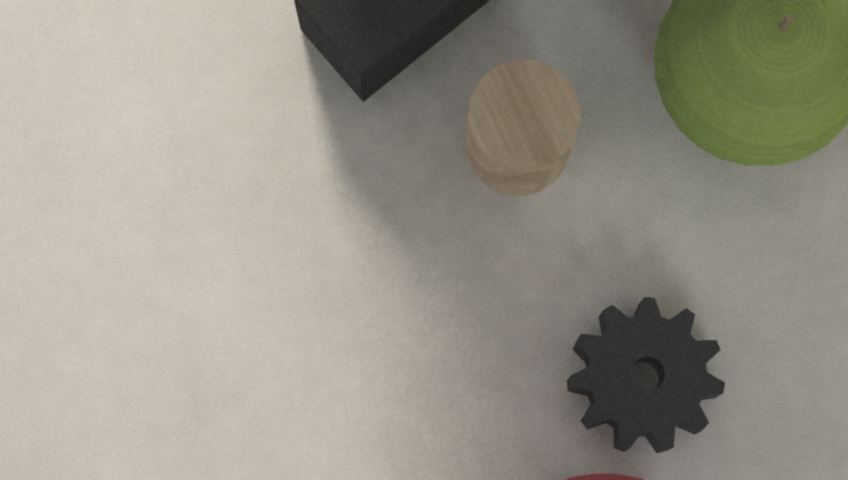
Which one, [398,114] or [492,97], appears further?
[398,114]

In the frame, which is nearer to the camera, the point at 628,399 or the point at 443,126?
the point at 628,399

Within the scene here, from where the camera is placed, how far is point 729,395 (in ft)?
1.985

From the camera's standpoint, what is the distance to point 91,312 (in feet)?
2.006

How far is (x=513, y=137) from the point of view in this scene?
0.579 m

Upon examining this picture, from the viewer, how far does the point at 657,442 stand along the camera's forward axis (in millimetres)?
585

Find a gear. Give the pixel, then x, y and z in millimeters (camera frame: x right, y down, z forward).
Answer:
(669, 363), at (88, 44, 590)

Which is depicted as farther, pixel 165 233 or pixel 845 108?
pixel 165 233

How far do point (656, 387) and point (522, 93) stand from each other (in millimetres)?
119

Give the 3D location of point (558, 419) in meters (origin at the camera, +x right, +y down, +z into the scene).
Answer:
(0.049, 0.066, 0.603)

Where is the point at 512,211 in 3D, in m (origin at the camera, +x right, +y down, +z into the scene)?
(0.033, -0.011, 0.619)

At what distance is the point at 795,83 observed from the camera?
559 mm

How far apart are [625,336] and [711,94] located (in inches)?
3.65

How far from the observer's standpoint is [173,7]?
635 mm

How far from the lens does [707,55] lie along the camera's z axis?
0.565 meters

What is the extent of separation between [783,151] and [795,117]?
17 millimetres

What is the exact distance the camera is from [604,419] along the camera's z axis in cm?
58.6

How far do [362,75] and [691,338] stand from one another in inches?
5.99
